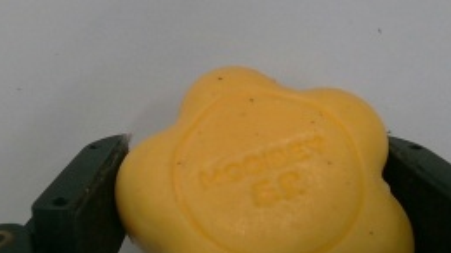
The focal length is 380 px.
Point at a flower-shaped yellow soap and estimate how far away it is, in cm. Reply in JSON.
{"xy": [259, 207], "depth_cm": 6.9}
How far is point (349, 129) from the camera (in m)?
0.078
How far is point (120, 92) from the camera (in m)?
0.132
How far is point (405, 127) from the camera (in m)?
0.122
